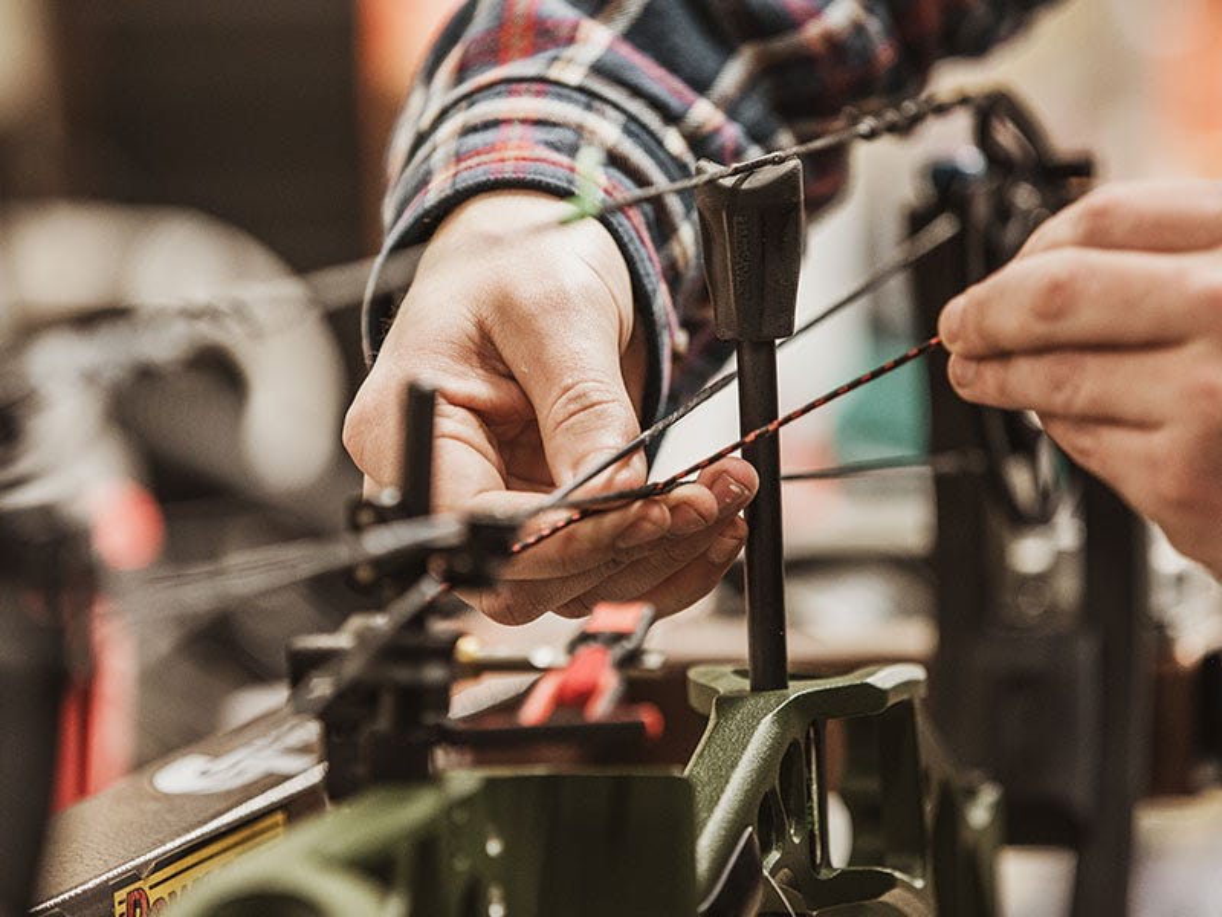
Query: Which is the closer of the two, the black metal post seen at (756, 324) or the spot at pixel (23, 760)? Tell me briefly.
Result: The nearer one is the spot at pixel (23, 760).
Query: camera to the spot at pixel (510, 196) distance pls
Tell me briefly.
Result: 85.9 centimeters from the camera.
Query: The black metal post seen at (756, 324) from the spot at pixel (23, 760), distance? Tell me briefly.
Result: Looks like 26.3 centimeters.
